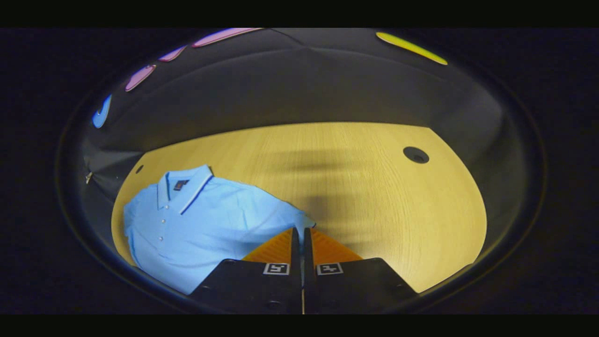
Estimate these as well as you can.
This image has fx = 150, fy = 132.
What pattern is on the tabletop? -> Woodgrain
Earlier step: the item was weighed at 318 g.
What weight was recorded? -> 318 g
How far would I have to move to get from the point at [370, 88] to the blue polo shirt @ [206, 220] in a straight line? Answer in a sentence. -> The Euclidean distance from the point at [370, 88] to the blue polo shirt @ [206, 220] measures 413 mm.
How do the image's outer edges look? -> Dark, with fisheye distortion
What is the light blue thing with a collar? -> A polo shirt
